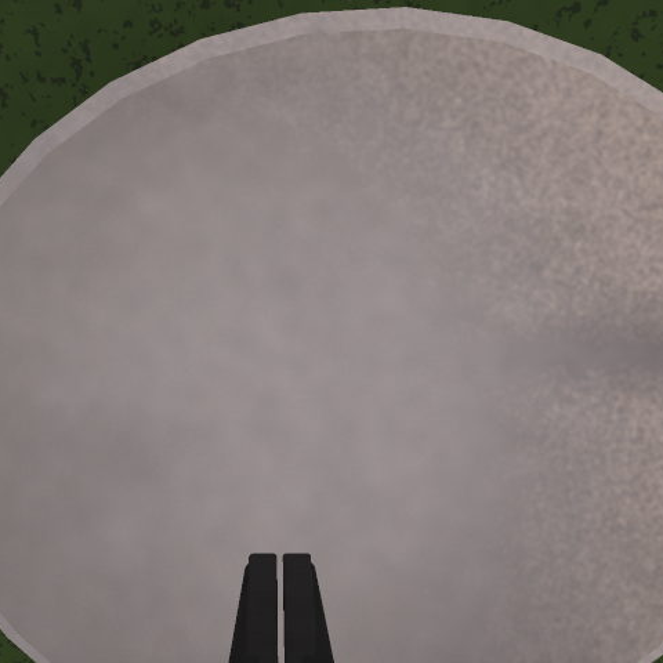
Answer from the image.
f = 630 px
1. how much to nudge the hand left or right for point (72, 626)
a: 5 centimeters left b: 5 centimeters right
a: 5 centimeters left
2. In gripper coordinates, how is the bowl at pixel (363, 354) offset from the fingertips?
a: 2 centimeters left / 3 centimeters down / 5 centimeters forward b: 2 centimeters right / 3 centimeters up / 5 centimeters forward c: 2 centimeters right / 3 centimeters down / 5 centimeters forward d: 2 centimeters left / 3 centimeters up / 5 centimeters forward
b: 2 centimeters right / 3 centimeters up / 5 centimeters forward
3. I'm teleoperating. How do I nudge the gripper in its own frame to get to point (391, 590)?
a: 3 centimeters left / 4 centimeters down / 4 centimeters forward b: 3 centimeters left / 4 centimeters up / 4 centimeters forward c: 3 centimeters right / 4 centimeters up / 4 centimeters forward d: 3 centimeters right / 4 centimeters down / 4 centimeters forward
d: 3 centimeters right / 4 centimeters down / 4 centimeters forward
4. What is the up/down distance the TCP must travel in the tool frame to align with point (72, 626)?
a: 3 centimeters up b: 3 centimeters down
b: 3 centimeters down
